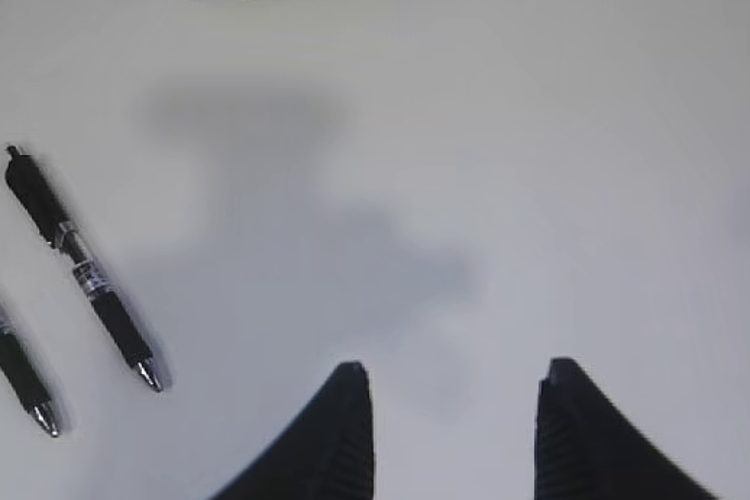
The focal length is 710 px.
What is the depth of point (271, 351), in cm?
35.2
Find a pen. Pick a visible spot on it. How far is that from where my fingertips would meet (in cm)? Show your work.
Where the fingertips would meet: pixel (451, 381), depth ≈ 12.1 cm
Pen: pixel (26, 180), depth ≈ 35.4 cm
Ahead = object depth − fingertip depth = 35.4 − 12.1 = 23.3 cm
Right of the fingertips ≈ -21.2 cm
Down from the fingertips ≈ -5.1 cm
Total distance = √(ahead² + right² + down²) = √(23.3² + (-21.2)² + (-5.1)²) = 31.9 cm
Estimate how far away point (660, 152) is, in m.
0.398
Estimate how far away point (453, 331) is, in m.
0.362
